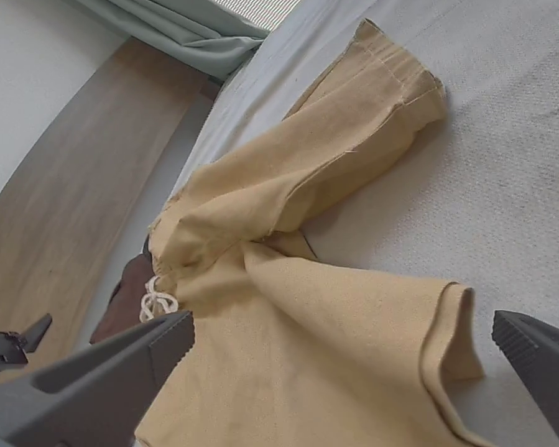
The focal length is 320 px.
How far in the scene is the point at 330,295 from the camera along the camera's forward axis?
0.429ft

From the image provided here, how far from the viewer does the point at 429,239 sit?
0.459 ft

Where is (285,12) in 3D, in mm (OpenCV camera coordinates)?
(-4, -792, 1067)

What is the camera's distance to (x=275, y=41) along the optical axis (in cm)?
86.6

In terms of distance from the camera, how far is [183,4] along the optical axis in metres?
1.03

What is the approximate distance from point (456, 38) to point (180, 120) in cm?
121.7

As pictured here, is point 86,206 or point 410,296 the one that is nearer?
point 410,296

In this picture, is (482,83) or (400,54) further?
(400,54)

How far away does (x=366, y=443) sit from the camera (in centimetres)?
12.5

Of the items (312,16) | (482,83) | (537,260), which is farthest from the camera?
(312,16)

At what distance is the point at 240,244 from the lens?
11.06 inches

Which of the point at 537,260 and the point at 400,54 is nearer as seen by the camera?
the point at 537,260

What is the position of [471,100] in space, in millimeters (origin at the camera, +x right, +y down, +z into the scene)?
(100, -62, 141)

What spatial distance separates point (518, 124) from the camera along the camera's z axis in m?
0.11

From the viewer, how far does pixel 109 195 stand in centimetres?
102.5

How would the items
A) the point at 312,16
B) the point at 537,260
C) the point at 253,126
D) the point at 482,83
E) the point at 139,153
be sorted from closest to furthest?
the point at 537,260 → the point at 482,83 → the point at 253,126 → the point at 312,16 → the point at 139,153

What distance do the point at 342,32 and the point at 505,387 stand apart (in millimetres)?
423

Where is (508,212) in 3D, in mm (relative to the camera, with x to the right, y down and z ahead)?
(89, -1, 107)

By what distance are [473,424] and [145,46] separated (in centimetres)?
153.9

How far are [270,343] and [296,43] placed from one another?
59.0 centimetres

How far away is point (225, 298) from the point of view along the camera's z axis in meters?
0.30

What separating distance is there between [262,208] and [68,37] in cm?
144.0

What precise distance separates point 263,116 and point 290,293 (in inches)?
15.78
